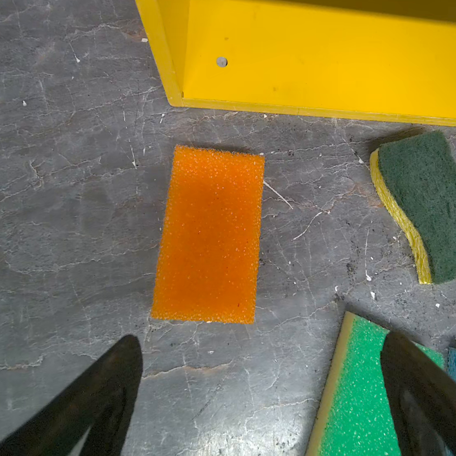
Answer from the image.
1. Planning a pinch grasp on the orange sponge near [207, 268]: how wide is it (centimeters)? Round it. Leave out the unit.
7
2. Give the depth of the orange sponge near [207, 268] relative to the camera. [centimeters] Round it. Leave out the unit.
19
